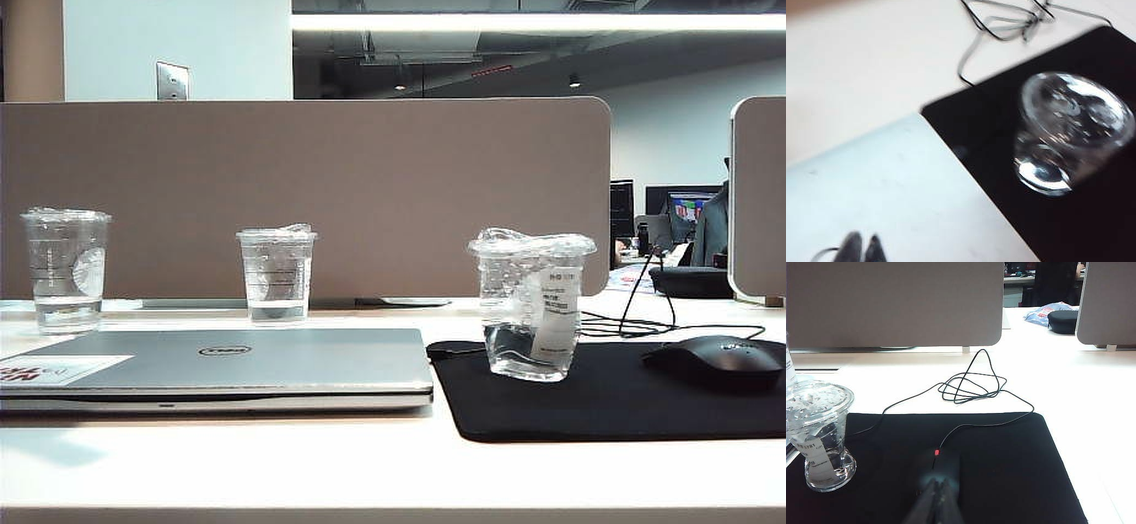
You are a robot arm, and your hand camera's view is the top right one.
In the gripper's forward direction, the gap from the tips to the coffee cup at (1069, 131) measures 227 mm.
To bring the tool in line with the coffee cup at (1069, 131), nudge it right.
